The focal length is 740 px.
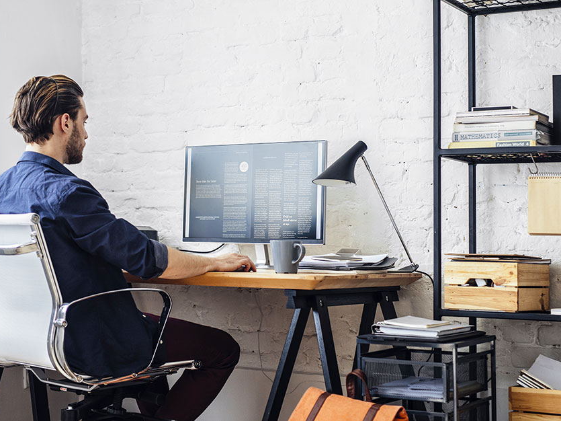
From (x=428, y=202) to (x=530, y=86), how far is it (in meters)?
0.51

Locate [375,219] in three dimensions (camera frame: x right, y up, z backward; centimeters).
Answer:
(35, -3, -269)

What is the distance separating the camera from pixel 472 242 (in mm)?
2497

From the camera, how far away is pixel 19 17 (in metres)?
2.97

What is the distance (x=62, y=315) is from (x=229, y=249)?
3.73ft

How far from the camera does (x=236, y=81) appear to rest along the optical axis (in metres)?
2.94

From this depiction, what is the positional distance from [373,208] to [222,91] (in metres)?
0.79

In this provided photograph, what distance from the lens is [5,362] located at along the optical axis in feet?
6.87

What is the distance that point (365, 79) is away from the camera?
2.72 m

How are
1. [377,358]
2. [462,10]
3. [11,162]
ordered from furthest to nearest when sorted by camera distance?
[11,162], [462,10], [377,358]

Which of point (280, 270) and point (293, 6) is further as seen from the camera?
point (293, 6)

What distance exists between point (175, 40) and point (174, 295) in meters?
1.05

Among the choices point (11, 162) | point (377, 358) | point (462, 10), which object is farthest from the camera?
point (11, 162)

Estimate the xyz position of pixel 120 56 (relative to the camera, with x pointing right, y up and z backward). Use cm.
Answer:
(-68, 65, -318)

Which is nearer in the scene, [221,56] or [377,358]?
[377,358]

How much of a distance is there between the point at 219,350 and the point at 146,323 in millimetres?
327

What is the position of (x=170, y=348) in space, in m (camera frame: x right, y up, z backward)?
(-0.33, -0.41, -2.24)

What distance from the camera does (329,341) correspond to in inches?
84.3

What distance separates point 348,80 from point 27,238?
1.38 meters

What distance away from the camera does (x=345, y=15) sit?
9.07 ft

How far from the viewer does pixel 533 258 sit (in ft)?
7.45

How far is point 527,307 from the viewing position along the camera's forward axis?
220 cm

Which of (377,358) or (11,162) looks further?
(11,162)
